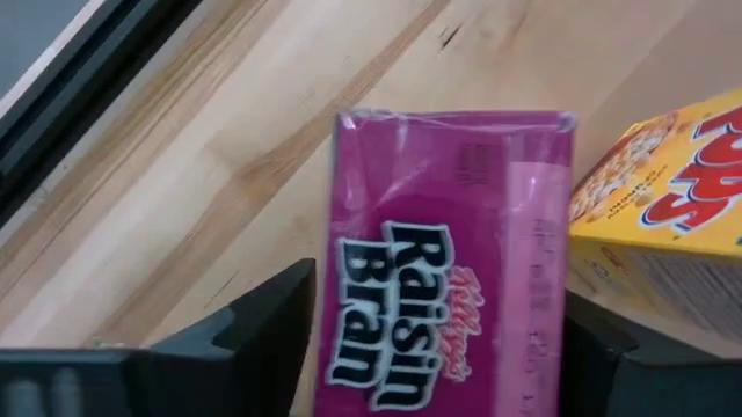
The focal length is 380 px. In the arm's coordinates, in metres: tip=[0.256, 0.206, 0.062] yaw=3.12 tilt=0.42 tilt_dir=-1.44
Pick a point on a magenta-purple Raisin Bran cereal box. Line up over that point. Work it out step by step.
Magenta-purple Raisin Bran cereal box: pixel (446, 266)
Where the gripper would land: (408, 277)
Error right in the image ≈ 0.006 m
Error up in the image ≈ 0.007 m
Image right, in the arm's axes = (cos(yaw), sin(yaw)) = (cos(3.12), sin(3.12)) = (-1.000, 0.022)
Image up, in the arm's axes = (-sin(yaw), cos(yaw)) = (-0.022, -1.000)
Move = error right × image right + error up × image up = 0.006 × (-1.000, 0.022) + 0.007 × (-0.022, -1.000) = (-0.006, -0.007) m
Goal = tip + move = (0.256, 0.206) + (-0.006, -0.007) = (0.250, 0.199) m
Length of the move = √((-0.006)² + (-0.007)²) = 0.009 m
Lined up before moving (within 0.02 m)? 0.009 < 0.02, so yes
